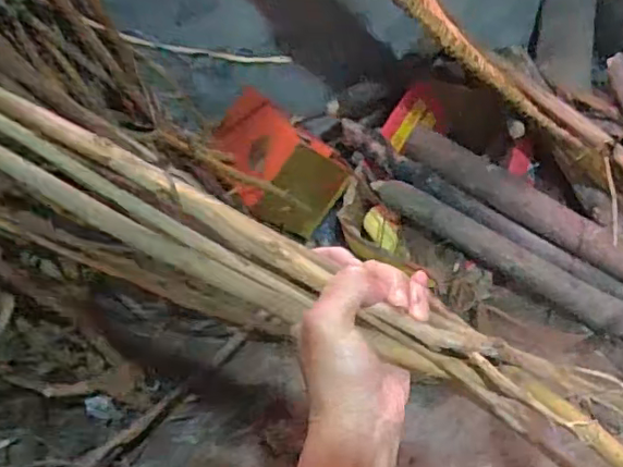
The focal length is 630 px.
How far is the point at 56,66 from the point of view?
0.894 metres

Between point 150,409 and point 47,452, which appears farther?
point 47,452

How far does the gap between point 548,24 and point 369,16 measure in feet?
1.265

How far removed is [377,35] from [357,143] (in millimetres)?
307

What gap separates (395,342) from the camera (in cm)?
37.5

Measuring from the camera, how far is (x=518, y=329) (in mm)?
1044

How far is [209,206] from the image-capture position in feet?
1.228

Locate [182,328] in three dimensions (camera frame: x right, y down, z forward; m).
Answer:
(-0.204, 0.167, 1.150)

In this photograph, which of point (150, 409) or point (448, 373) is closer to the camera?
point (448, 373)

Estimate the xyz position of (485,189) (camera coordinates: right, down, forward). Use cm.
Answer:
(31.9, -8.0, 111.5)

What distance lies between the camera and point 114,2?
1217 millimetres

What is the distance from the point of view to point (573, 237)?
3.373 feet

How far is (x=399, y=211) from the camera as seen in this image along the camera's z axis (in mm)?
1151

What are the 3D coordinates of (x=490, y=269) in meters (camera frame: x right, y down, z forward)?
(0.326, 0.064, 1.095)

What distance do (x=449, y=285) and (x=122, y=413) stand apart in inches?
21.26

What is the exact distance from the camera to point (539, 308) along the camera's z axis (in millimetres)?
1046

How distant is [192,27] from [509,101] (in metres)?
0.613

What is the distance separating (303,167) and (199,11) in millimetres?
366

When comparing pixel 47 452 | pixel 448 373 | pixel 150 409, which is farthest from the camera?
pixel 47 452

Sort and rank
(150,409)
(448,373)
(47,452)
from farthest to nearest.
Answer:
1. (47,452)
2. (150,409)
3. (448,373)

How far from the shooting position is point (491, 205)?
3.665ft

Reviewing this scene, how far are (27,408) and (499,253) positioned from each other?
2.613 feet
